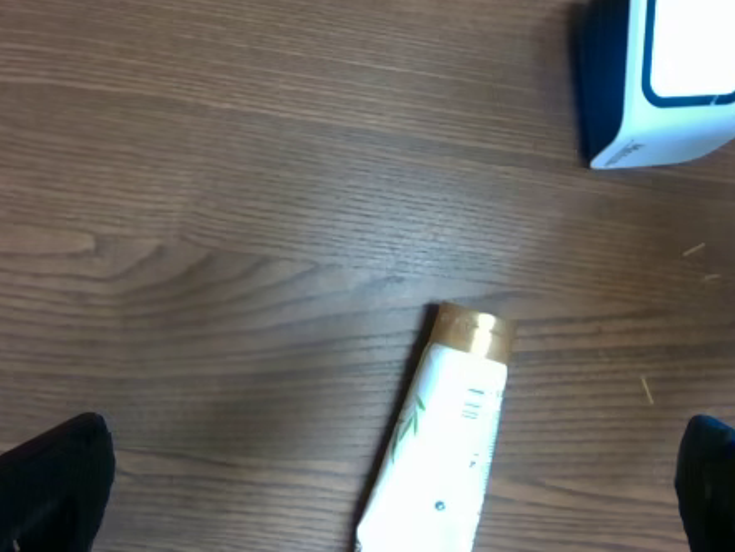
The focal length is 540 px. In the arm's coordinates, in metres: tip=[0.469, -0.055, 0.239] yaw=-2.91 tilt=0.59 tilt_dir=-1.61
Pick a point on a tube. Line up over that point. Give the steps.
Tube: at (428, 494)
Spot straight below the gripper: (317, 349)
Gap right in the image ≈ 0.061 m
Gap up in the image ≈ -0.077 m
Image right, in the arm's axes = (cos(yaw), sin(yaw)) = (cos(-2.91), sin(-2.91)) = (-0.973, -0.230)
Image up, in the arm's axes = (-sin(yaw), cos(yaw)) = (0.230, -0.973)
Move = gap right × image right + gap up × image up = 0.061 × (-0.973, -0.230) + (-0.077) × (0.230, -0.973) = (-0.077, 0.061) m
Target = tip + move = (0.469, -0.055) + (-0.077, 0.061) = (0.392, 0.006) m
Length of the move = √((-0.077)² + 0.061²) = 0.098 m
Lined up before moving (within 0.02 m)? 0.098 ≥ 0.02, so no
